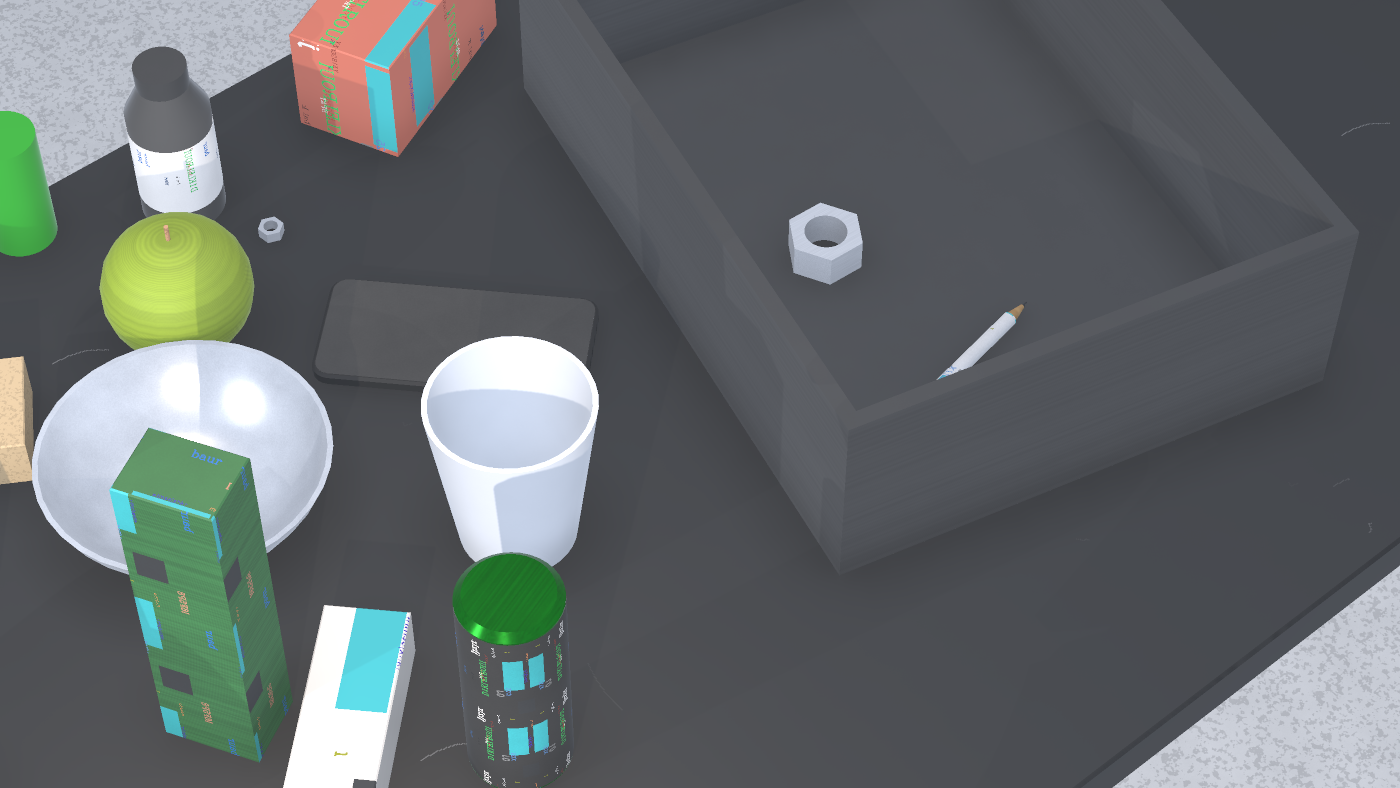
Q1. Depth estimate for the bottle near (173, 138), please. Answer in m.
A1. Close to 1.70m.

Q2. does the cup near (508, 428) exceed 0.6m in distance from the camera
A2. yes

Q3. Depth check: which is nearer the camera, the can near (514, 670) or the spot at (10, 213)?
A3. Looks like the can near (514, 670).

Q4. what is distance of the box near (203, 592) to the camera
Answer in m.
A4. Estimated at 1.43m.

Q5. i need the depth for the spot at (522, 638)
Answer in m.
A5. Its depth is about 1.42m.

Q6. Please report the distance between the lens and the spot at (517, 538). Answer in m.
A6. Looks like 1.57m.

